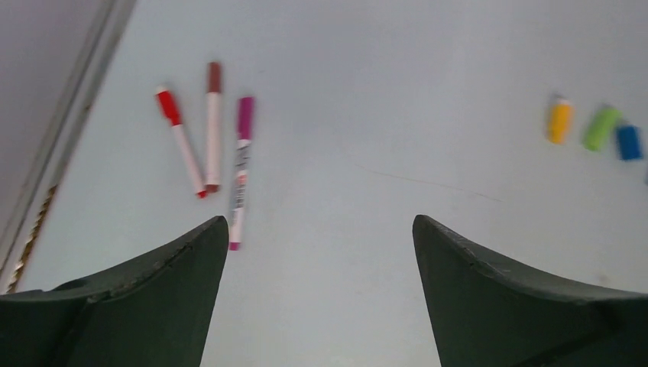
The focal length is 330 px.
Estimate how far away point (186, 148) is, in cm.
30.1
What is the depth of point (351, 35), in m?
0.318
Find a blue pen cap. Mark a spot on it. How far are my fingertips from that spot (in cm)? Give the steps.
Where the fingertips would meet: at (321, 223), depth ≈ 14.9 cm
Blue pen cap: at (628, 138), depth ≈ 29.9 cm
Forward = object depth - fingertip depth = 29.9 - 14.9 = 15.0 cm
Right of the fingertips ≈ 28.0 cm
Down from the fingertips ≈ -6.0 cm
Total distance = √(forward² + right² + down²) = √(15.0² + 28.0² + (-6.0)²) = 32.3 cm
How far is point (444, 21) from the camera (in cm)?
32.0
